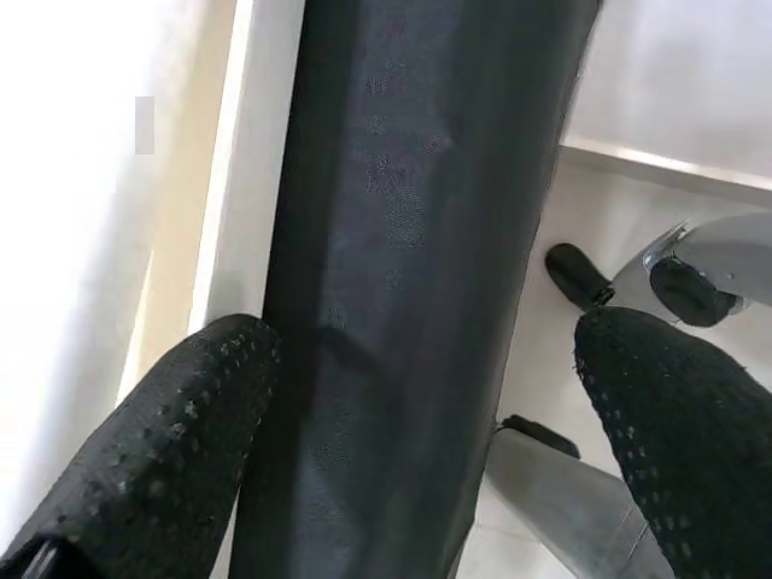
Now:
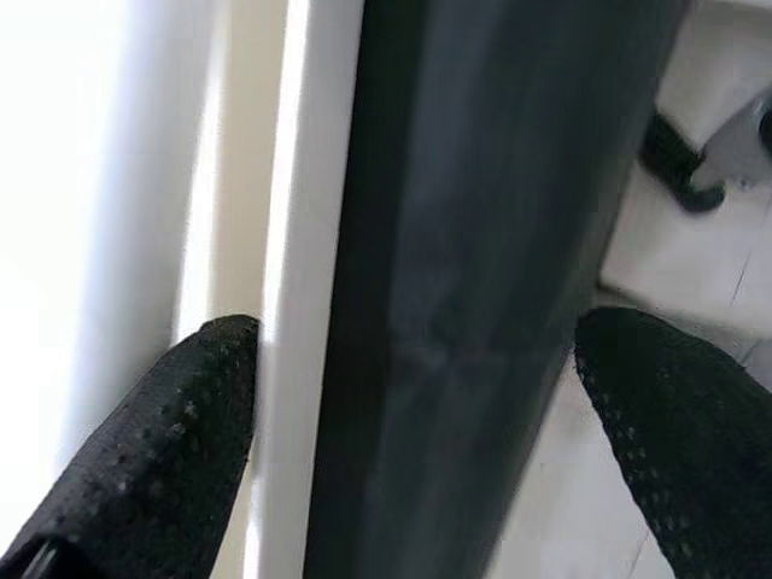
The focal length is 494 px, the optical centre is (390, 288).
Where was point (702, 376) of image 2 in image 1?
on the gripper
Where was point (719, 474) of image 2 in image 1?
on the gripper
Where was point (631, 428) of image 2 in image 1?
on the gripper
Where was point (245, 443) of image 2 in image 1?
on the gripper
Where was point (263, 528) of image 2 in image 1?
out of view
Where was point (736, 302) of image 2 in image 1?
hidden
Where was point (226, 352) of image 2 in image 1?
on the gripper
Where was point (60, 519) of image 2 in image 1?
on the gripper
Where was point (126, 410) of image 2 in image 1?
on the gripper
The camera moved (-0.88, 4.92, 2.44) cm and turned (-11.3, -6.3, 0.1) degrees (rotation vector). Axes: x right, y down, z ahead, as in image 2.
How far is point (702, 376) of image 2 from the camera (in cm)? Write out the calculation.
Same point in image 1: it moves with the camera, so can't triangulate
Depth ≈ 7.5 cm
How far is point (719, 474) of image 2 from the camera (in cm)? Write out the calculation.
Same point in image 1: it moves with the camera, so can't triangulate
Depth ≈ 6.3 cm
